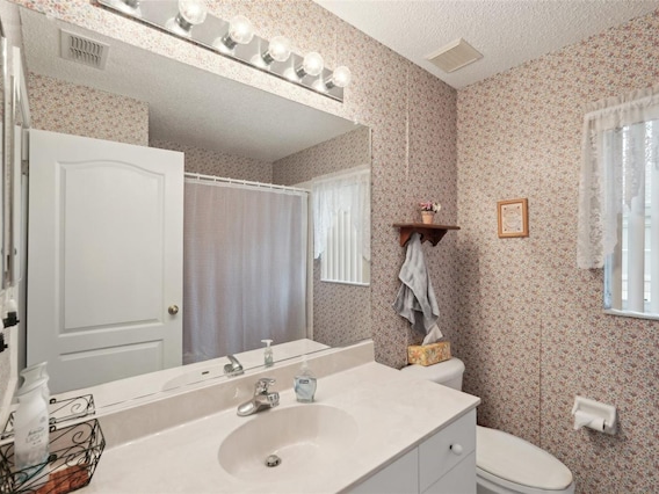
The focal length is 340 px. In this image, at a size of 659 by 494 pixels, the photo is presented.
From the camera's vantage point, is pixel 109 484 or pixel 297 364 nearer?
pixel 109 484

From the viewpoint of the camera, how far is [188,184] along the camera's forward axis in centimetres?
110

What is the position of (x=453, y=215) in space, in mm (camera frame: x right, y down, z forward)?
(779, -201, 2125)

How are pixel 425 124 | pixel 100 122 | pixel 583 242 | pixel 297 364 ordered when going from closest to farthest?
pixel 100 122 < pixel 297 364 < pixel 583 242 < pixel 425 124

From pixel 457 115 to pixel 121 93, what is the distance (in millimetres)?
1880

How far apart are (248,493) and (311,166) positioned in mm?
1085

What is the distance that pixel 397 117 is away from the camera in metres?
1.77

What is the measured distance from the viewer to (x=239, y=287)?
1.21m

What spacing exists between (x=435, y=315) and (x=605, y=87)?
4.42 ft

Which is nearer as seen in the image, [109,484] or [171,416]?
[109,484]

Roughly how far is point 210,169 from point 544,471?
1768mm

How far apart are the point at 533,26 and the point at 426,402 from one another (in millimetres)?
1729

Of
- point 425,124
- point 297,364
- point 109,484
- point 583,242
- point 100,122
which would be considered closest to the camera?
point 109,484

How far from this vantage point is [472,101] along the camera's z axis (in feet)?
6.86

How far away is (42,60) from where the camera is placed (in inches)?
35.1

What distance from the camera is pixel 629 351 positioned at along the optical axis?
150 centimetres

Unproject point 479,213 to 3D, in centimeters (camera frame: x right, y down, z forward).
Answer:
(91, -20, 205)

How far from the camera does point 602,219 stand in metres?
1.54

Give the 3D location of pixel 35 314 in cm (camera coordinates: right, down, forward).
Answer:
(-74, 17, 87)

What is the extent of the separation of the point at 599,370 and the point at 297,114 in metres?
1.81

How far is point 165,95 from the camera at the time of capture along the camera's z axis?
3.55 ft

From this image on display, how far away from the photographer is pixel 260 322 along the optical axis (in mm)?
1263

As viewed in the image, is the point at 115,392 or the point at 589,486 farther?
the point at 589,486
